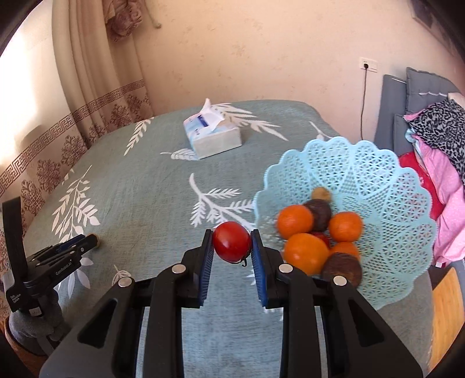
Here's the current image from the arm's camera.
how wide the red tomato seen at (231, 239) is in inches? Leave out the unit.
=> 1.1
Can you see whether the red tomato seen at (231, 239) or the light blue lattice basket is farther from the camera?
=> light blue lattice basket
